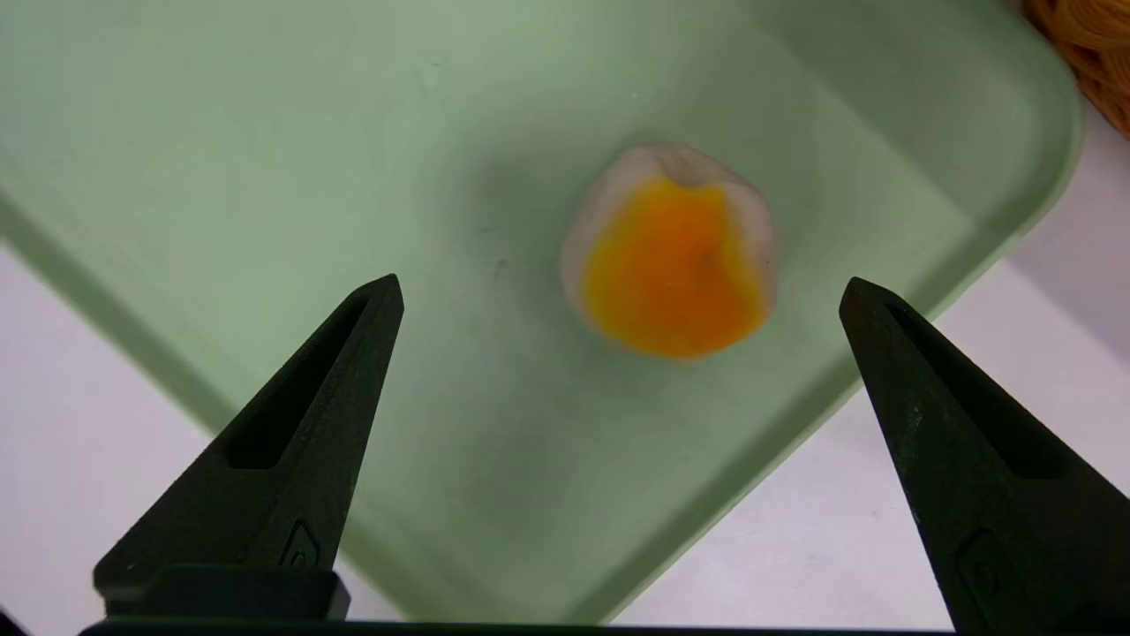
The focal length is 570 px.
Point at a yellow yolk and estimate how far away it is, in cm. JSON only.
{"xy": [673, 294], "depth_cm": 15.0}
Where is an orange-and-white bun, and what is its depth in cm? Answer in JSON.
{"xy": [668, 253], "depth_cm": 14.6}
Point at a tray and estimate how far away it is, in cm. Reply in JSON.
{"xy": [268, 151], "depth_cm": 20.0}
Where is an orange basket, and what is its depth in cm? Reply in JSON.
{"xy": [1084, 36], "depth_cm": 15.2}
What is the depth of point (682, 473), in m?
0.197
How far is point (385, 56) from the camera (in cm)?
19.1
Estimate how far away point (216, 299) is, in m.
0.209
